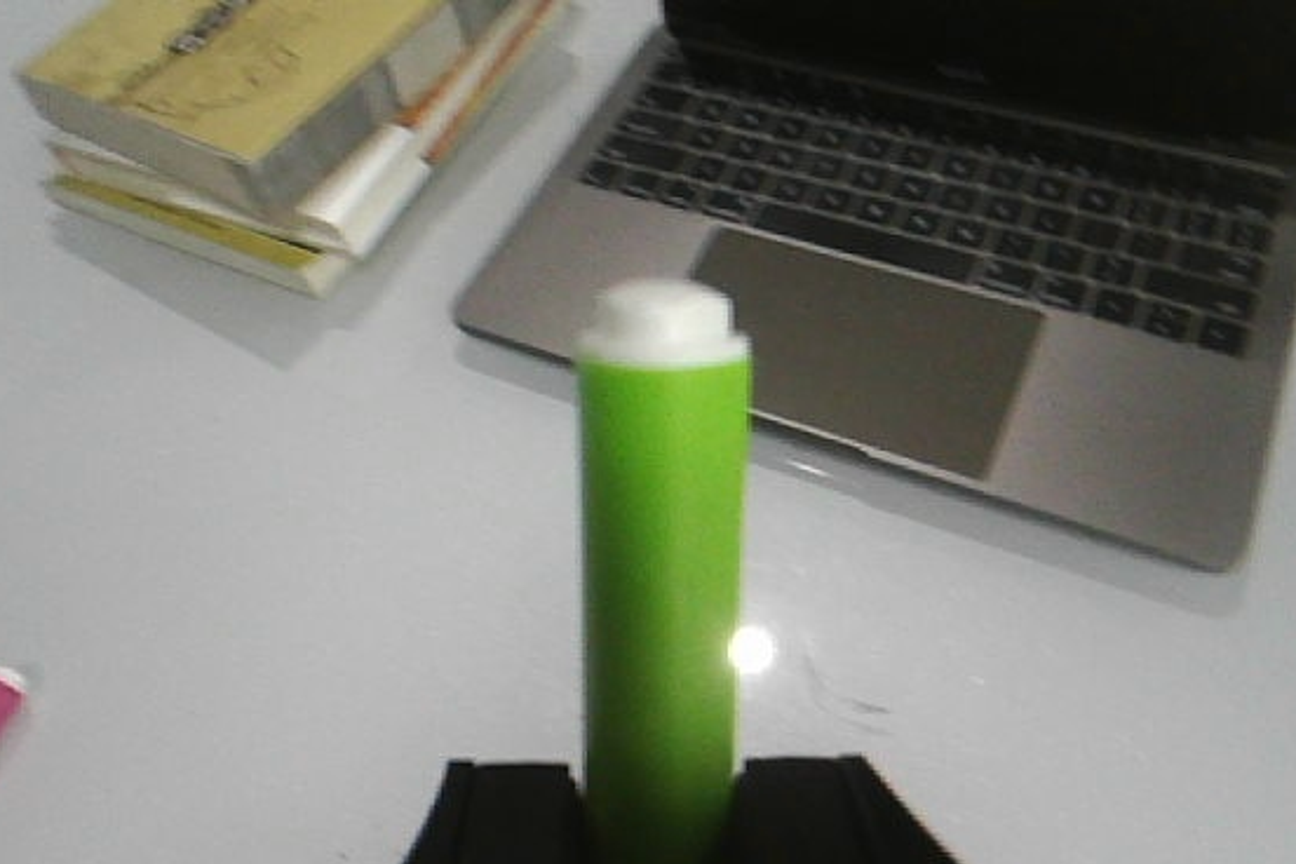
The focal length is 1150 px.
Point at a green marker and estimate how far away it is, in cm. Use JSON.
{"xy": [663, 362], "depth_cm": 9.0}
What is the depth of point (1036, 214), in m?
0.48
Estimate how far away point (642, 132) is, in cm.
52.5
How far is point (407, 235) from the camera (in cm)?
51.3
